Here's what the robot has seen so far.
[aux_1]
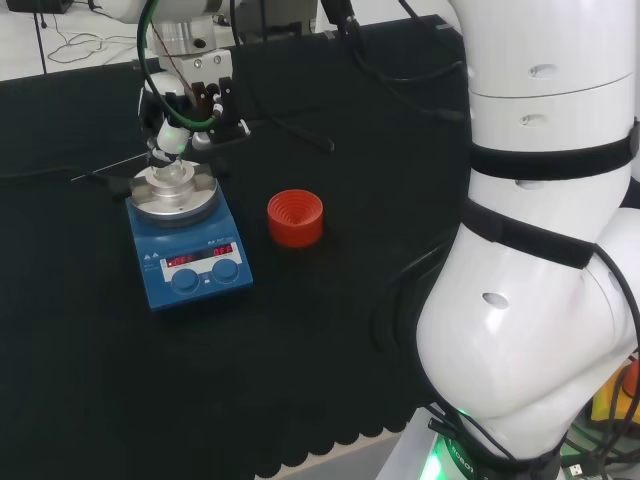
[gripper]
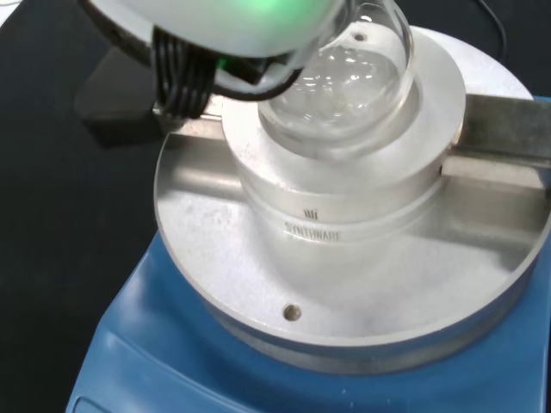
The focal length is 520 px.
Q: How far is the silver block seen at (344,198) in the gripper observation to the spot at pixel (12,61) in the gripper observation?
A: 0.349 m.
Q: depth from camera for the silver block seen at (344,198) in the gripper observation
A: 0.156 m.
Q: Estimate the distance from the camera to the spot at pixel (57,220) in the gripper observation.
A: 0.314 m.
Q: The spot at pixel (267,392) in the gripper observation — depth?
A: 0.183 m.
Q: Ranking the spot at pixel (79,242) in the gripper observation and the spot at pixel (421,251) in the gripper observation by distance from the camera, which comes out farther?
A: The spot at pixel (79,242) in the gripper observation.
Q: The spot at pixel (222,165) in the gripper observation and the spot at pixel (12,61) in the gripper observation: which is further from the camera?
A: The spot at pixel (12,61) in the gripper observation.
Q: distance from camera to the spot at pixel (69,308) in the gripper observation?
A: 0.281 m.
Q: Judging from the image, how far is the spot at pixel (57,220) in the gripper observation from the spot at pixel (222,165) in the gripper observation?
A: 0.161 m.
